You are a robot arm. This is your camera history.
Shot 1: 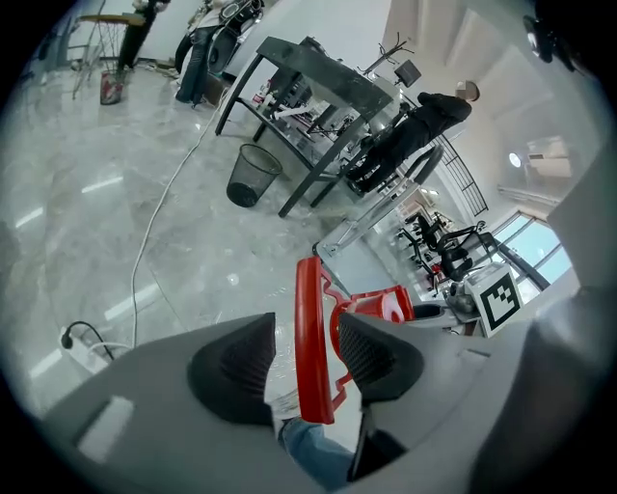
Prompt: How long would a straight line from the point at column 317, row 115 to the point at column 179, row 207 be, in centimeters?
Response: 278.9 centimetres

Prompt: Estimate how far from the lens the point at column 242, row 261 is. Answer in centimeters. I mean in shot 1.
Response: 59.4 centimetres

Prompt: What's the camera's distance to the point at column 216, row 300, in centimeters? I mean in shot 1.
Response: 44.8 centimetres

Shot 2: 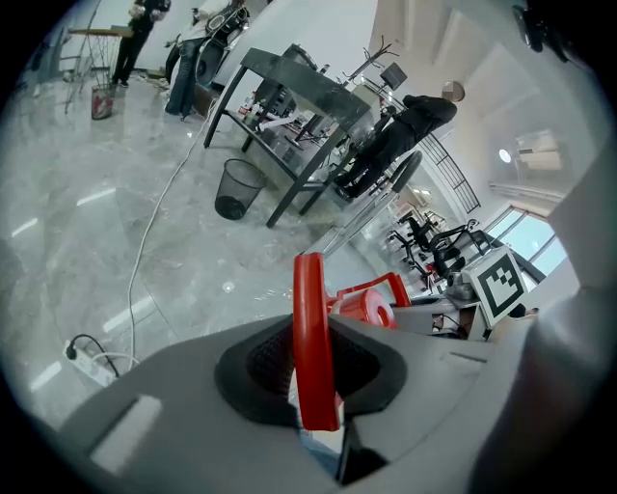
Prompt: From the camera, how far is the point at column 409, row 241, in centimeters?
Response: 205.0 centimetres

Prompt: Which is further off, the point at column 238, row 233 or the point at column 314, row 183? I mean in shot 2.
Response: the point at column 314, row 183

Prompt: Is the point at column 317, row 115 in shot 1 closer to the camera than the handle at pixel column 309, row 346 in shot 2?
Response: nope

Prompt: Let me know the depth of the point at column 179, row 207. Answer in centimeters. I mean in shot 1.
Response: 50.3 centimetres

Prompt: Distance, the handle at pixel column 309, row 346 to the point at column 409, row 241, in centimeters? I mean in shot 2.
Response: 256.0 centimetres

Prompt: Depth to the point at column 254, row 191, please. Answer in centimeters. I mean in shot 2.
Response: 66.9 centimetres

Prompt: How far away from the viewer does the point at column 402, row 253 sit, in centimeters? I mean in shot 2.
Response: 205.8 centimetres

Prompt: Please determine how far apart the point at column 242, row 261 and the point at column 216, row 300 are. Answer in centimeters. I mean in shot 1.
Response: 19.6 centimetres

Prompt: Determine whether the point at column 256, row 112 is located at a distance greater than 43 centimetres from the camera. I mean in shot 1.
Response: yep

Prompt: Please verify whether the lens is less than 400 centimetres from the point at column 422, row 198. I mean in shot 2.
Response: nope

